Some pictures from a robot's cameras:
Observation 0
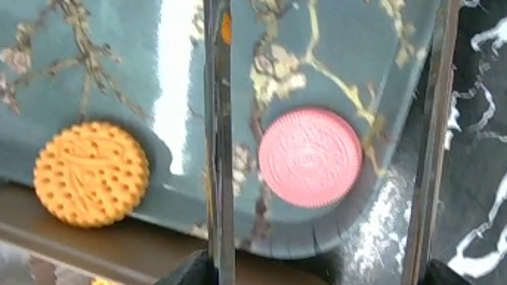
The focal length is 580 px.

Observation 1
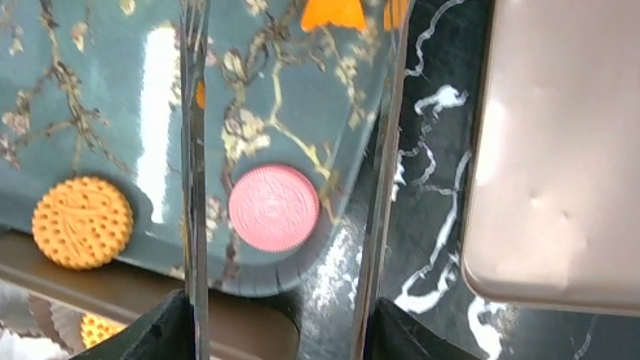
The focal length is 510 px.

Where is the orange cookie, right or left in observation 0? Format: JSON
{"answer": "left"}

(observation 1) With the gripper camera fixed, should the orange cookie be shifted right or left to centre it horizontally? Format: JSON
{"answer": "right"}

